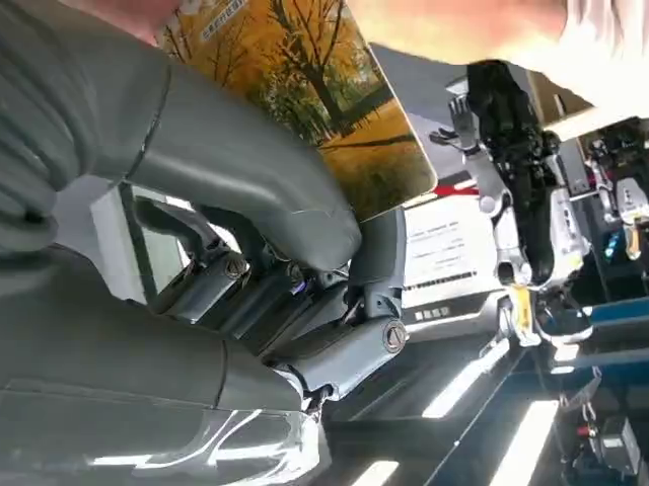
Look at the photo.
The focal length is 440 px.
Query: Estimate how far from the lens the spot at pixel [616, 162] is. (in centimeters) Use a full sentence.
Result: In camera coordinates, the spot at pixel [616, 162] has a depth of 346cm.
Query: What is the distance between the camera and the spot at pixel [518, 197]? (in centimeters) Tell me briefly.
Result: The spot at pixel [518, 197] sits 169cm from the camera.
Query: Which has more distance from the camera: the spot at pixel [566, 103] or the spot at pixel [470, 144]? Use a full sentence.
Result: Of the spot at pixel [470, 144] and the spot at pixel [566, 103], the more remote from the camera is the spot at pixel [566, 103].
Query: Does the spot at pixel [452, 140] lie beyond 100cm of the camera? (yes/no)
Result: Yes
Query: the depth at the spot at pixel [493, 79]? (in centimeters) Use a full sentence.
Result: Along the camera's viewing axis, the spot at pixel [493, 79] is 178cm out.
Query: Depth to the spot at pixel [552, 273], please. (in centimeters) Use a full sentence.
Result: Looking through the camera, the spot at pixel [552, 273] is about 165cm away.
